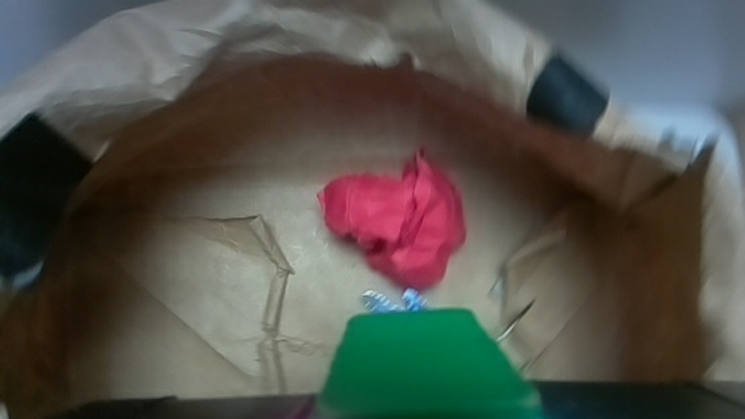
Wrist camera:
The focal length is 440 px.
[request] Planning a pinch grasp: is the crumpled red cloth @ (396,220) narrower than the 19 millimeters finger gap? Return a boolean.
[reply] false
